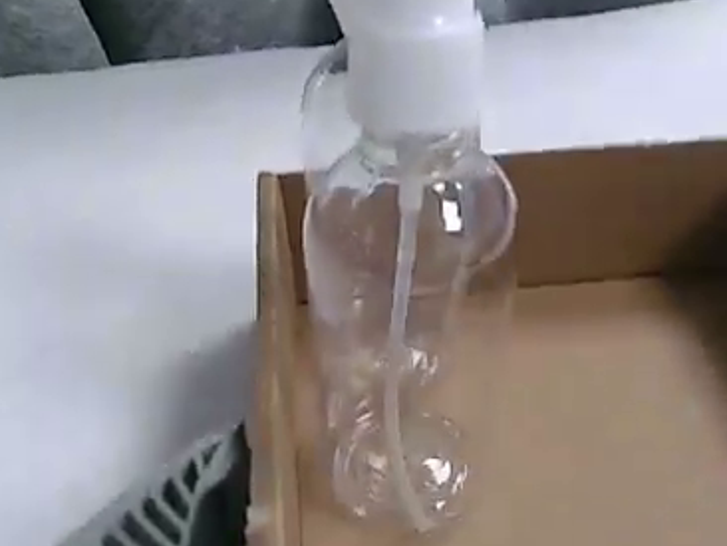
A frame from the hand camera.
Prompt: Is the surface at (561,425) set back farther from the camera than the surface at (575,70)?
(1) No
(2) Yes
Response: (1) No

Prompt: Is the surface at (628,338) set back farther from the camera than the surface at (94,110)?
(1) No
(2) Yes
Response: (1) No

Prompt: Is the surface at (140,235) set back farther from the camera than the surface at (14,457)?
(1) No
(2) Yes
Response: (2) Yes

